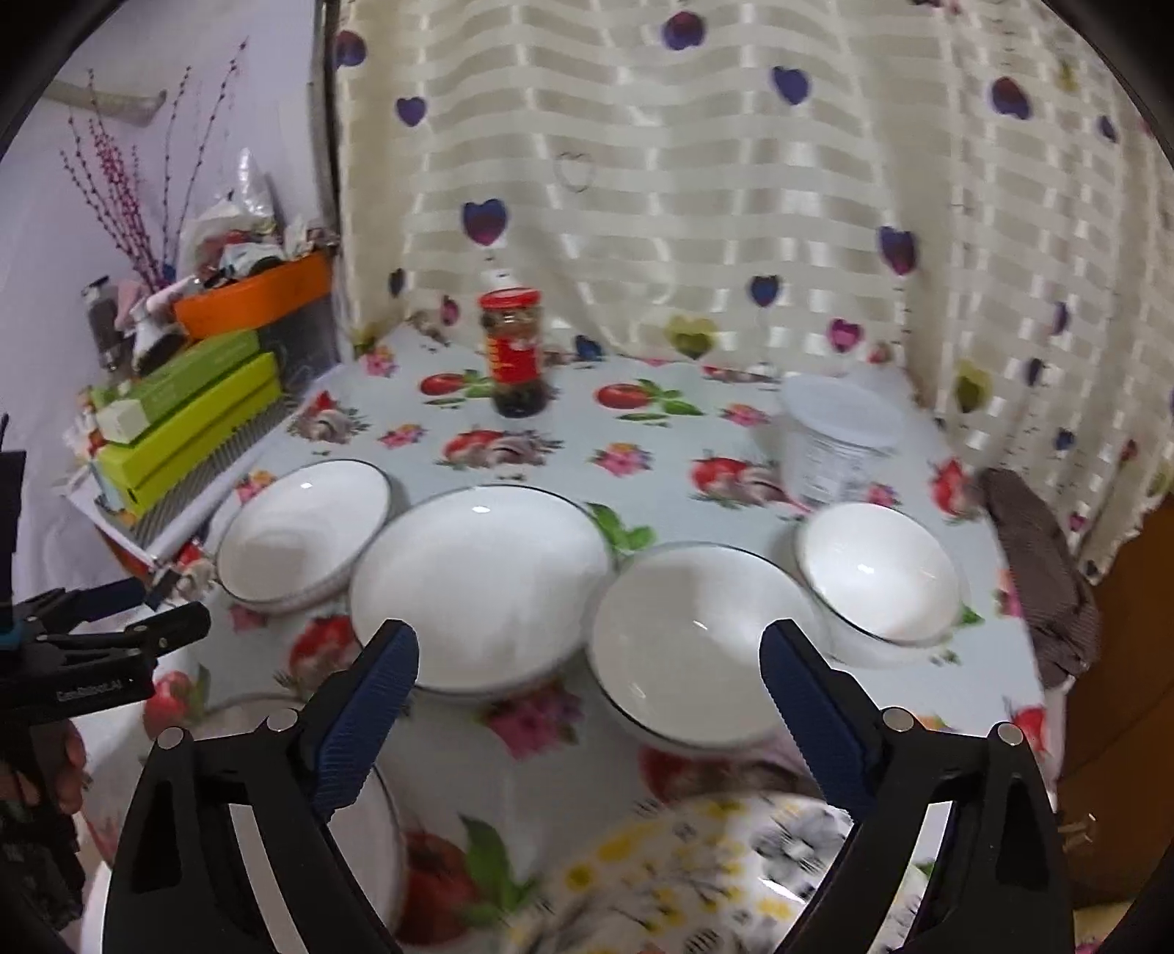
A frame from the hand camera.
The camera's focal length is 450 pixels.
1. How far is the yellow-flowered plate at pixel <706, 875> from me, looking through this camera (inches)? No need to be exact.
6in
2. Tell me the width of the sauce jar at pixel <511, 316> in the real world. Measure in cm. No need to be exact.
6cm
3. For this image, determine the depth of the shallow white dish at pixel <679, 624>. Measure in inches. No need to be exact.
10in
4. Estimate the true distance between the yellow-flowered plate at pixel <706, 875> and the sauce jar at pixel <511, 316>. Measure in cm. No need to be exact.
46cm
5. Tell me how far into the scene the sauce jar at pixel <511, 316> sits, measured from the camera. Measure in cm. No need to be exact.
42cm
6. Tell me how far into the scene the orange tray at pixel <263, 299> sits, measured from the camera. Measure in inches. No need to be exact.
19in
